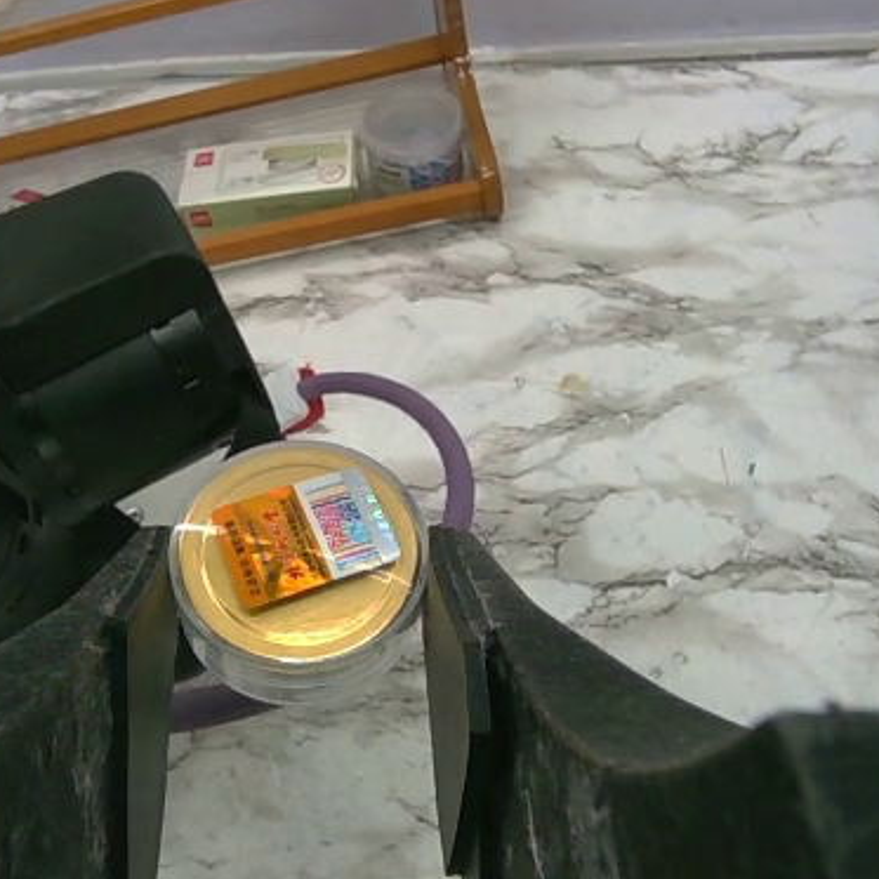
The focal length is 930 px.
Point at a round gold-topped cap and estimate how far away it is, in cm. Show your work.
Position in the image: (335, 618)
Opposite edges: (173, 553), (423, 553)
Size in pixels = 423 - 173 = 250 px
Real size ≈ 3.7 cm
Depth = focal length × real size / size in pixels = 930 × 3.7 / 250 = 13.8 cm
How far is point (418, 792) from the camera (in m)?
0.373
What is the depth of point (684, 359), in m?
0.476
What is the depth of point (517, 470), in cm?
45.5
